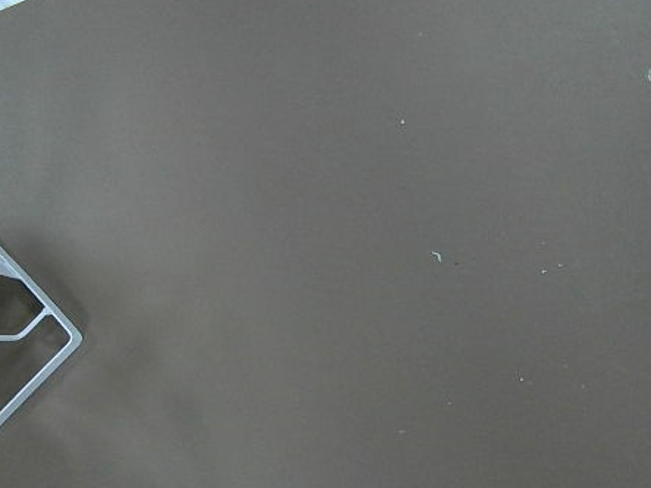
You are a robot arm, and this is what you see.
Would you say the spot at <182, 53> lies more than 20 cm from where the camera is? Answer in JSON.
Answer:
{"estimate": true}
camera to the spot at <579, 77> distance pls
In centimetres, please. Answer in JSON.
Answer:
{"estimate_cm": 42.8}
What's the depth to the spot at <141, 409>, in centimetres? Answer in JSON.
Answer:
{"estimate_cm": 41.2}
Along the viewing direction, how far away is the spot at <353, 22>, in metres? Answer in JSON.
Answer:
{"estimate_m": 0.446}
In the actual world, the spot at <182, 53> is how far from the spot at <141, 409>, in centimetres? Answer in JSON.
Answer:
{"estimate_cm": 23.2}
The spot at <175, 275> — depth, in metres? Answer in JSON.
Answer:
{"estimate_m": 0.425}
